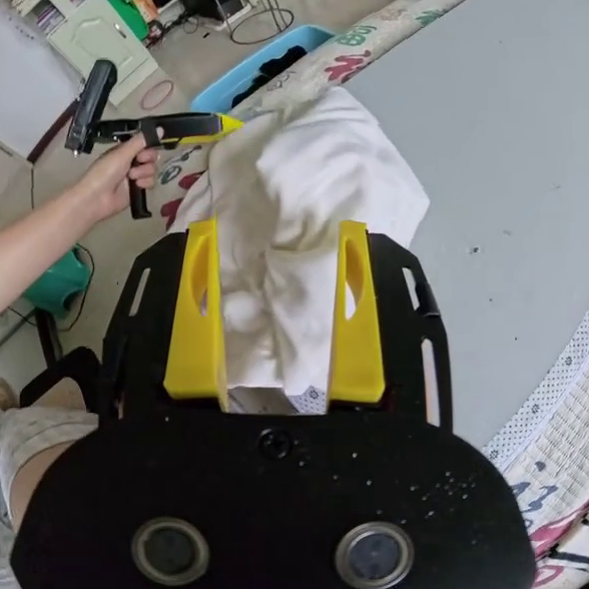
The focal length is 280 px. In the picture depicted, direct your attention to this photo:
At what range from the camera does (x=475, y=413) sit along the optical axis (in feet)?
0.927

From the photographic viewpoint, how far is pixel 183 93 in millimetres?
1334

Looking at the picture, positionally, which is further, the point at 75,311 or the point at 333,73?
the point at 75,311

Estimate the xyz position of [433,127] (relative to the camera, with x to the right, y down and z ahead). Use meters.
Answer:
(0.210, -0.233, 0.340)

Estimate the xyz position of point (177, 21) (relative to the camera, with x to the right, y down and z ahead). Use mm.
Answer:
(-1022, -2286, 1558)

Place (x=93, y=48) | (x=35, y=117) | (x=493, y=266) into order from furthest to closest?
(x=35, y=117), (x=93, y=48), (x=493, y=266)

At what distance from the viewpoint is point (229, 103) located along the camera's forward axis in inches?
34.77

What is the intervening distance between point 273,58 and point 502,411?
3.969 feet

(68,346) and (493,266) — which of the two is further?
(68,346)

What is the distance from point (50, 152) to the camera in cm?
174.9

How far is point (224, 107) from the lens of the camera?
88.3 cm

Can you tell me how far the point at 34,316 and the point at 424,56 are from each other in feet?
6.539

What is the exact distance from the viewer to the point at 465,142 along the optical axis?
325mm

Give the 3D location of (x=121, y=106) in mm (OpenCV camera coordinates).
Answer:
(-1261, -1284, 1503)

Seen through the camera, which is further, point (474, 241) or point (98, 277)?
point (98, 277)

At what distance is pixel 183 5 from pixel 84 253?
7.215ft

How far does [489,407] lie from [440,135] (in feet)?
1.190

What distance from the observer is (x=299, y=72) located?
17.00 inches

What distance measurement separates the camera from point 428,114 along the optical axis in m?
0.345

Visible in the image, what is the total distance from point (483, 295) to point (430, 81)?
349 mm

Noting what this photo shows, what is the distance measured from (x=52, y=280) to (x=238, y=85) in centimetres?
124.1

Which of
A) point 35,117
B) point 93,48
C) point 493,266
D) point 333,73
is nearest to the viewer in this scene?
point 493,266

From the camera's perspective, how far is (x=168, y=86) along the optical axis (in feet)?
4.559
